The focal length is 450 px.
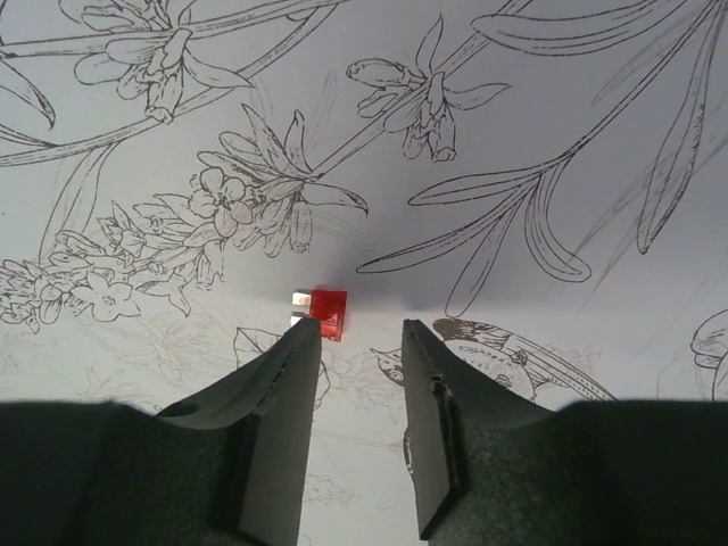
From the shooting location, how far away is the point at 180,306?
0.519 ft

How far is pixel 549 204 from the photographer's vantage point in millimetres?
145

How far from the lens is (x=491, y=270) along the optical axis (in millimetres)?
155

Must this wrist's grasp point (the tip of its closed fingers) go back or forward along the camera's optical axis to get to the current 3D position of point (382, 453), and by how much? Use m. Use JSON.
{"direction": "forward", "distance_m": 0.042}

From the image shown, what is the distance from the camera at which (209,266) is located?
0.15 metres

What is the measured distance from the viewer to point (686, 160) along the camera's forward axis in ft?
0.46

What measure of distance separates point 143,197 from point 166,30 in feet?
0.16

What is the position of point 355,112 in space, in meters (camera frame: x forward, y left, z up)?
(0.132, 0.004, 0.048)

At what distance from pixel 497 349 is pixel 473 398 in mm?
93

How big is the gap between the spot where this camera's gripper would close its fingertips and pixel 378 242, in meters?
0.03

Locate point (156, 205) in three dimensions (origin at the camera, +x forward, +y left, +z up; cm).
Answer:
(14.2, 6.8, 2.3)

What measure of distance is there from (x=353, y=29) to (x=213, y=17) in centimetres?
3.8

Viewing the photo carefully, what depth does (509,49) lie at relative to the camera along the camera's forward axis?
0.412ft

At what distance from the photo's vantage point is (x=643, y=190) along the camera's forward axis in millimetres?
144

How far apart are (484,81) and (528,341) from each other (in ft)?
0.31

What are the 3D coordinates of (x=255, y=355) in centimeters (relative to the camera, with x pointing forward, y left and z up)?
(16.8, 4.2, -3.0)

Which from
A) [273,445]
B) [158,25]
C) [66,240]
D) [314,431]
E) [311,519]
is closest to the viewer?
[273,445]

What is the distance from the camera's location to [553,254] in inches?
6.02

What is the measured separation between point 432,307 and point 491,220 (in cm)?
3.7

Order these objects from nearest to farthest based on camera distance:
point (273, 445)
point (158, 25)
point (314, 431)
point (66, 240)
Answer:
1. point (273, 445)
2. point (158, 25)
3. point (66, 240)
4. point (314, 431)

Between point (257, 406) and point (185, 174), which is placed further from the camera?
point (185, 174)

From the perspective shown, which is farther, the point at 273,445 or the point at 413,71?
the point at 413,71

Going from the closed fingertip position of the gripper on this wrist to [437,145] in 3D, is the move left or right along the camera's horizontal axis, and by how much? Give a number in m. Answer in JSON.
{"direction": "right", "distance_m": 0.027}

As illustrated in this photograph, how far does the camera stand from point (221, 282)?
15.5 centimetres

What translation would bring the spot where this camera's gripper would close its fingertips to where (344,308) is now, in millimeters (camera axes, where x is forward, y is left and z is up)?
(9, 3, 6)

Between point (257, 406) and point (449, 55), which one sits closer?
point (257, 406)
